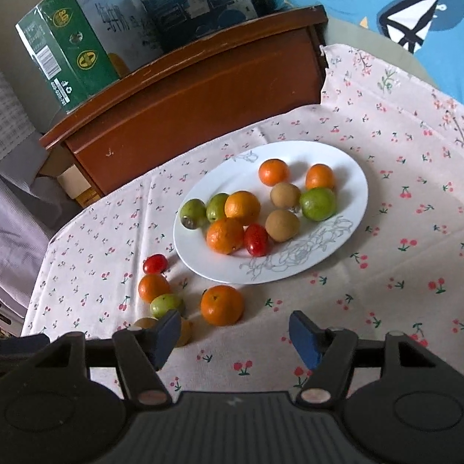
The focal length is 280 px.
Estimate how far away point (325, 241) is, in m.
0.215
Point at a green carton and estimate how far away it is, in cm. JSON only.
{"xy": [66, 56], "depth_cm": 27.2}
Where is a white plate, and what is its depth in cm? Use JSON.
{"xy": [349, 164], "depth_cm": 25.8}
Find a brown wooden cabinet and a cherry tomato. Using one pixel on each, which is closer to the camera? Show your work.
Brown wooden cabinet: pixel (200, 97), depth ≈ 37.2 cm
Cherry tomato: pixel (154, 264), depth ≈ 27.5 cm
Depths: 27.5 < 37.2
Answer: cherry tomato
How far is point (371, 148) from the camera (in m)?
0.284
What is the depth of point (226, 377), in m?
0.184
